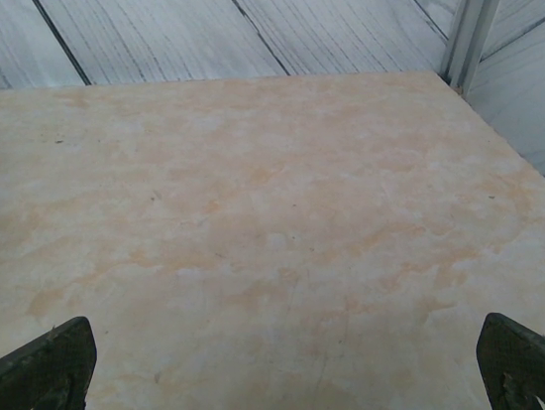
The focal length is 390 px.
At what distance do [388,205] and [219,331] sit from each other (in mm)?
139

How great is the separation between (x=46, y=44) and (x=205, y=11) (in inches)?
6.58

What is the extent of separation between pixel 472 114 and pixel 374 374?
0.270 metres

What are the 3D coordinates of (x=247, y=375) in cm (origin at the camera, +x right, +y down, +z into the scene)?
(-1.1, 7.8, 17.9)

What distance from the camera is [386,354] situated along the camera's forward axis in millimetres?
185

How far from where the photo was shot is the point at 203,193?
0.271 meters

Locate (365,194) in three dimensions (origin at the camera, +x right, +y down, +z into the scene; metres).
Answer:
(0.065, -0.008, 0.269)

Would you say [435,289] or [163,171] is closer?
[435,289]

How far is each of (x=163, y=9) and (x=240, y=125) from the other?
0.179 m

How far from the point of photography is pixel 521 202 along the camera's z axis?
0.261 m

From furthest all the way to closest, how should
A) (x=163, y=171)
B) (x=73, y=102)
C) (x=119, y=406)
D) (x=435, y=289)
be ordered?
(x=73, y=102) > (x=163, y=171) > (x=435, y=289) > (x=119, y=406)

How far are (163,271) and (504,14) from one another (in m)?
0.419

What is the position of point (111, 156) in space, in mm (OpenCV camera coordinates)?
(-124, -37, 301)

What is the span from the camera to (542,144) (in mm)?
372

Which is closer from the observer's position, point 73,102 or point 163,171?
point 163,171

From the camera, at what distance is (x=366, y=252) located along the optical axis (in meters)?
0.231

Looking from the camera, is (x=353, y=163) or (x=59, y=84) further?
(x=59, y=84)

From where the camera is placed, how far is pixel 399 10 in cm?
42.0

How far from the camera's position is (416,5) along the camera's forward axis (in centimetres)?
41.9

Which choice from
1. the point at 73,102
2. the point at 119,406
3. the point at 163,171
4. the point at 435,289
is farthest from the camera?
the point at 73,102

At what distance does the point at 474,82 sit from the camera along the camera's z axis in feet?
1.399

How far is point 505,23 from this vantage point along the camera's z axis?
38.8 centimetres

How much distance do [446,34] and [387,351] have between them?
1.273 feet
